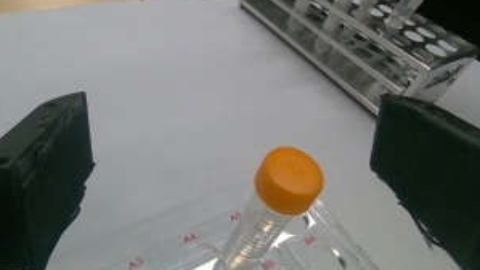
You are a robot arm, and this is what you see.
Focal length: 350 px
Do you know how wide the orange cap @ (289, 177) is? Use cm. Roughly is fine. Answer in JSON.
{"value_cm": 2}

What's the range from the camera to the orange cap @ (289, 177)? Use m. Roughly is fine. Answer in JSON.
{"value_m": 0.11}

